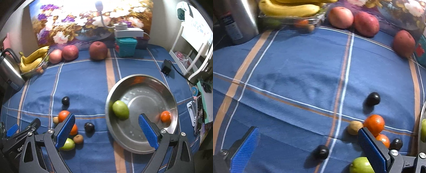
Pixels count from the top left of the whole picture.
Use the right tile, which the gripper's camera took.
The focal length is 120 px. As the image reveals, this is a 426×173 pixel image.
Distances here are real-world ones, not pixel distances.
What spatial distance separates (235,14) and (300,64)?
0.699ft

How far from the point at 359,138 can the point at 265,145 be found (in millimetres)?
150

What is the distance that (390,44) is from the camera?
29.6 cm

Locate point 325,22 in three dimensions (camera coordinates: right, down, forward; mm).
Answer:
(21, -188, 308)

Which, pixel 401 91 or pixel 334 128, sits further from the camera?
pixel 401 91

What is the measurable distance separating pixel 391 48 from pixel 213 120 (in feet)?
1.597

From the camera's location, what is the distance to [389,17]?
0.899 feet

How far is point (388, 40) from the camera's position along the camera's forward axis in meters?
0.303

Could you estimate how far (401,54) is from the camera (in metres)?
0.269

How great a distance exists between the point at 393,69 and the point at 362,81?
103 millimetres

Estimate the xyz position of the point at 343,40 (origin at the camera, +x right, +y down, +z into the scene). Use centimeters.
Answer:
(6.3, -11.6, 27.7)

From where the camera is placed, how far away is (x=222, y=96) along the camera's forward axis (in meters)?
0.193

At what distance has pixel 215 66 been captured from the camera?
22.8 cm

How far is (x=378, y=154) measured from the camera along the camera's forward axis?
69 millimetres

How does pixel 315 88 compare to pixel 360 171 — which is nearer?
pixel 360 171

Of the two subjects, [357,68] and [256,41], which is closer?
[357,68]

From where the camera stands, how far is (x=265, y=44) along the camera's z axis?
26.3 cm
